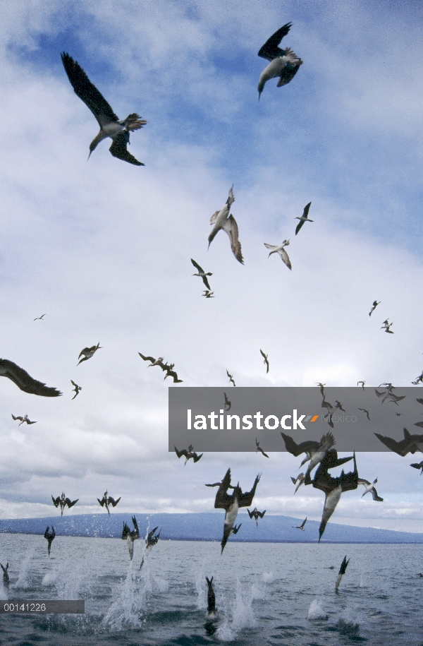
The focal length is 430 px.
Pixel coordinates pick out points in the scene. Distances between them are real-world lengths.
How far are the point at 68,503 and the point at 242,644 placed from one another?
11.7 metres

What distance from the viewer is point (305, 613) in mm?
21484

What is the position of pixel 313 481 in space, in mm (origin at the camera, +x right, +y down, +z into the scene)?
(2422, 3754, 10148)

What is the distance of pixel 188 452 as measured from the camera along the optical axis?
18781 mm

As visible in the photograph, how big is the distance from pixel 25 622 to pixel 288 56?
21730 mm

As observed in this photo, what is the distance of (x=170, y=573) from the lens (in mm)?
35594

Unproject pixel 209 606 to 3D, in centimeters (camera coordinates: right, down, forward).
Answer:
(-11, 1298, 1961)

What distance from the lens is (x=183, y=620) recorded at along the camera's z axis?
1812 cm

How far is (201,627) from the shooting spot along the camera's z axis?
1703cm

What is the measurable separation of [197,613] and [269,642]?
515 centimetres

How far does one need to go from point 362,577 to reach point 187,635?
34.1 metres

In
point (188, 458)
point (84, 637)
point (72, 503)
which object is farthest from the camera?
point (72, 503)

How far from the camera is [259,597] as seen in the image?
25719mm

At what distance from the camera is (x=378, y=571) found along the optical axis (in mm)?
50562

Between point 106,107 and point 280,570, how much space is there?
48606mm

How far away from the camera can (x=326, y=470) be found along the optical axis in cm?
997

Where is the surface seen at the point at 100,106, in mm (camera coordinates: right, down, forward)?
(-2375, -4615, 9133)

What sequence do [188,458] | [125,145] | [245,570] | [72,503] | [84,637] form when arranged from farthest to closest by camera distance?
[245,570]
[72,503]
[188,458]
[84,637]
[125,145]

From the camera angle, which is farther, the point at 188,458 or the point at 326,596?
the point at 326,596

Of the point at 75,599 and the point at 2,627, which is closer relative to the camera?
the point at 2,627

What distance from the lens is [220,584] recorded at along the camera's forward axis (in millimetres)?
29969

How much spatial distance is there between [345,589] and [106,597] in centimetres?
1946

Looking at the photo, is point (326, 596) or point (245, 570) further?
point (245, 570)
